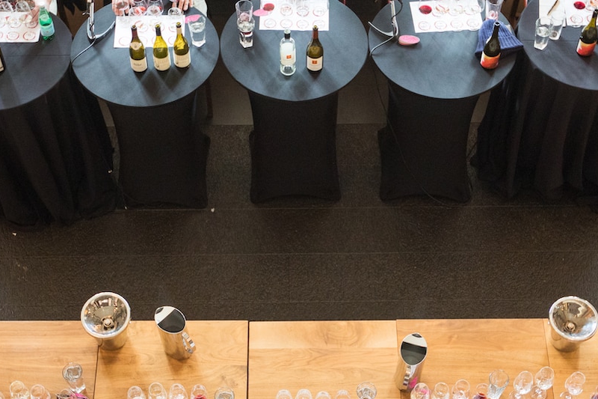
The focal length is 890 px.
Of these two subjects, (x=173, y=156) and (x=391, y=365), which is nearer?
(x=391, y=365)

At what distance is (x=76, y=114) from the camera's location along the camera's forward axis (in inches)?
181

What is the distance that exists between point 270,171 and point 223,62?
70cm

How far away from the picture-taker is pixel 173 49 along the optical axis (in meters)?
4.51

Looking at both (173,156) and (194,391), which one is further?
(173,156)

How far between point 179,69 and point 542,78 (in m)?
1.82

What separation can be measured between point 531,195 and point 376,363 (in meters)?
1.88

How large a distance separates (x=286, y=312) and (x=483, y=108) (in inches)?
76.3

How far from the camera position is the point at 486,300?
468 centimetres

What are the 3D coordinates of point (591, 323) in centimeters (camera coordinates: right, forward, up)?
(122, 371, -52)

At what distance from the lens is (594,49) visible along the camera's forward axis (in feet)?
15.0

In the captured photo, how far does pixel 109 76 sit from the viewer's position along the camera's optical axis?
444 centimetres

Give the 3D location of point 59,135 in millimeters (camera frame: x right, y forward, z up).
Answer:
(-1247, 4608, 329)

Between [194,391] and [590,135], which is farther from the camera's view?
[590,135]

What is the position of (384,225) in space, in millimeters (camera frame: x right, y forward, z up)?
(479, 4992, -149)

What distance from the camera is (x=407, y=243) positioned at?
4911mm

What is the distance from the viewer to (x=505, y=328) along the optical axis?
3817 mm

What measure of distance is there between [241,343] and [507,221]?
195cm

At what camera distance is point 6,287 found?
471 centimetres

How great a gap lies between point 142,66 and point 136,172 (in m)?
0.67

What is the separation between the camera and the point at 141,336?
149 inches
